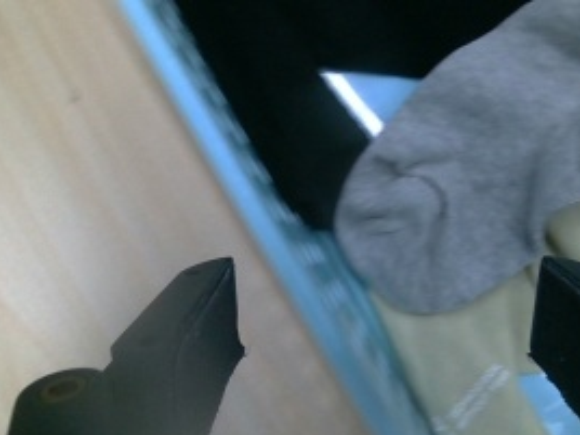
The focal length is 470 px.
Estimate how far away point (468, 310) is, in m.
0.19
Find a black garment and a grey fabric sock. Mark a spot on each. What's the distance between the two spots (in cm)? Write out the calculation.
Black garment: pixel (269, 40), depth ≈ 18.2 cm
Grey fabric sock: pixel (501, 146), depth ≈ 17.8 cm
Difference in the image plane ≈ 9.8 cm
Depth difference = 18.2 − 17.8 = 0.4 cm
Straight-line distance = √(difference in the image plane² + depth difference²) = √(9.8² + 0.4²) = 9.8 cm
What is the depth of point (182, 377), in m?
0.07
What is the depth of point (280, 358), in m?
0.20
